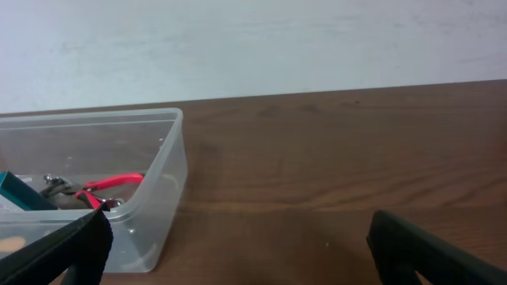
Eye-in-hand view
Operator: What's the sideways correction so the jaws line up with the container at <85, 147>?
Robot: left 224 mm
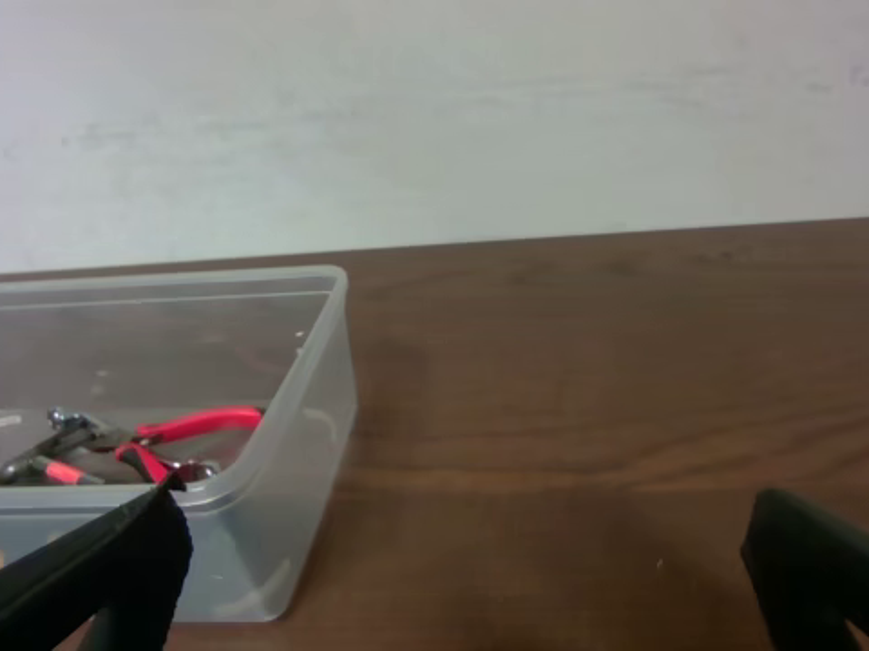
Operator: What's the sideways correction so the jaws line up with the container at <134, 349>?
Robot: left 222 mm
